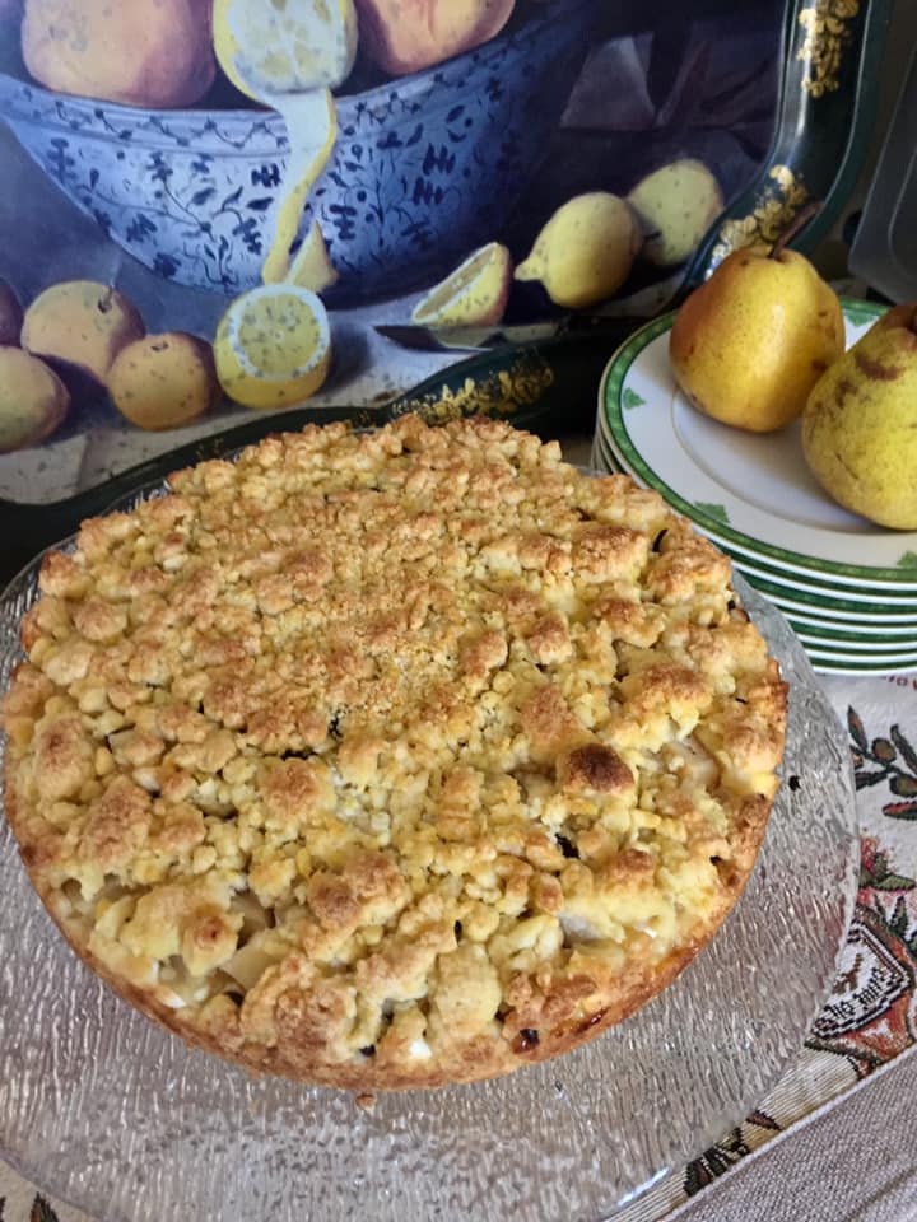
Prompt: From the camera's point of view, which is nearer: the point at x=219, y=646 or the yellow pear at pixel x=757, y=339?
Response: The point at x=219, y=646.

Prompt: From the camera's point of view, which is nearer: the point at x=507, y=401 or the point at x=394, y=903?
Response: The point at x=394, y=903.

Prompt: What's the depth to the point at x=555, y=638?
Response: 54.4 centimeters.

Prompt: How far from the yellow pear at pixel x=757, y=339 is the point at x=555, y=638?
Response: 20.2 centimeters.

